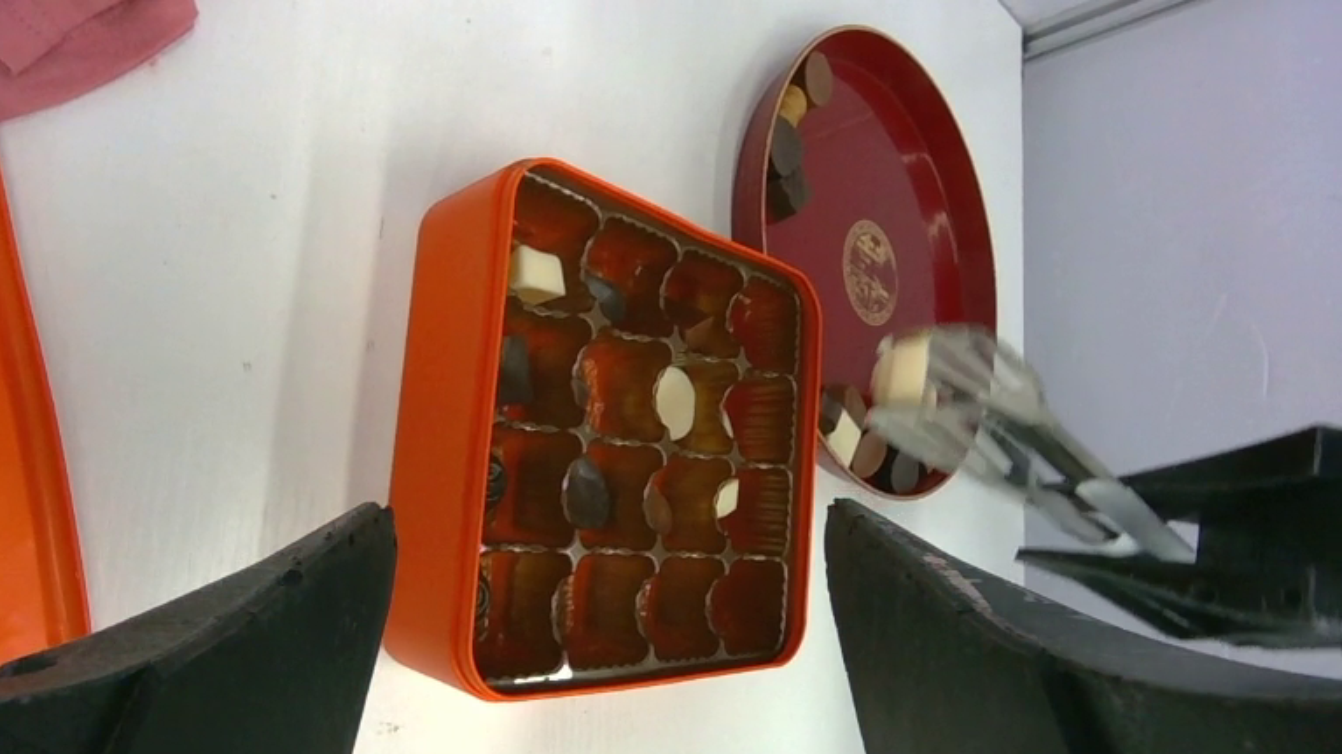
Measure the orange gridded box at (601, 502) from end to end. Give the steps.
Physical size ≈ 18.3 cm
Edges: (589, 689), (622, 192)
Size in pixels = √((622 − 589)² + (689 − 192)²) = 498 px
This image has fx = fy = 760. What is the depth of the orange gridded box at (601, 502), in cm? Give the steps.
Distance = focal length × physical size ÷ size in pixels = 760 × 18.3 ÷ 498 = 27.9 cm
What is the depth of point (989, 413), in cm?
25.7
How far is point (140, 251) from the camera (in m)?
0.225
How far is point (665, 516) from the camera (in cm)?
32.8
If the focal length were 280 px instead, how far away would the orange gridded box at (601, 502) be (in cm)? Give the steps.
Distance = focal length × physical size ÷ size in pixels = 280 × 18.3 ÷ 498 = 10.3 cm
